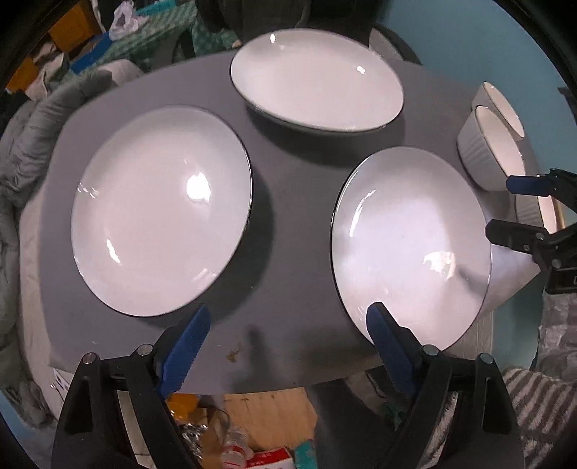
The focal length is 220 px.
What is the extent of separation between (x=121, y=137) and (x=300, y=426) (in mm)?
1152

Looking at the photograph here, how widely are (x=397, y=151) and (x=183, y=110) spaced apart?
163 millimetres

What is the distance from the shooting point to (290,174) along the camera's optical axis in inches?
6.43

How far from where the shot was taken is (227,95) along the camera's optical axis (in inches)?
6.56

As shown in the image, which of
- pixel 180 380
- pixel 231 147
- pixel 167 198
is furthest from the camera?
pixel 167 198

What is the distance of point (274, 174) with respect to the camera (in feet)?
0.532

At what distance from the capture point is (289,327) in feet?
0.497

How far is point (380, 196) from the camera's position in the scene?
6.33 inches

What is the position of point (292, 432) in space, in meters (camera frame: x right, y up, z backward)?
(0.026, -0.887, -0.759)

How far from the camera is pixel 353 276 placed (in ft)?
0.500

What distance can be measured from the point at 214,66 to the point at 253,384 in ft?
1.002

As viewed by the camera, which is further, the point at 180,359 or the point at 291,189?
the point at 291,189

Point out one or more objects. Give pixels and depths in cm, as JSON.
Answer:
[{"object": "grey table", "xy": [296, 202], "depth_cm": 16.1}]

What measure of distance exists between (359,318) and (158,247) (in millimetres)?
154

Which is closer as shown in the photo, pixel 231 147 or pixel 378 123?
pixel 231 147

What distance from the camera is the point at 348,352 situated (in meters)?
0.152

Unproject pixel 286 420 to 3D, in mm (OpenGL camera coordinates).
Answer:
(-2, -801, -765)

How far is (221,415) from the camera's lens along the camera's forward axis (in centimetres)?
65.3
